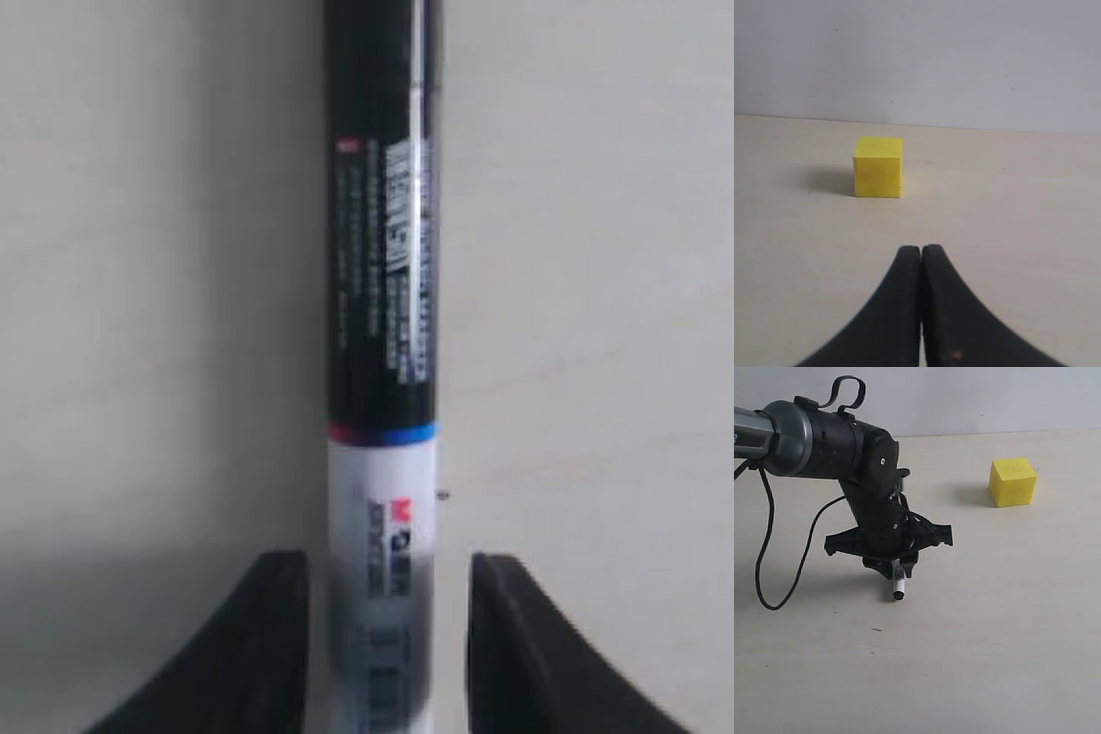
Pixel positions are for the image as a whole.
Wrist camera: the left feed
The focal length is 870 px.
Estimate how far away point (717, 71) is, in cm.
12.7
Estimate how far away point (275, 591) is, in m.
0.101
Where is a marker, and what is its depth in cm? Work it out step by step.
Location: (383, 355)
Endpoints: (329, 425), (436, 425)
Size in pixels = 436 - 329 = 107 px
Real size ≈ 1.5 cm
Distance from the camera = focal length * real size / size in pixels = 870 * 1.5 / 107 = 12.2 cm
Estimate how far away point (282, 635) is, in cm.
9.4
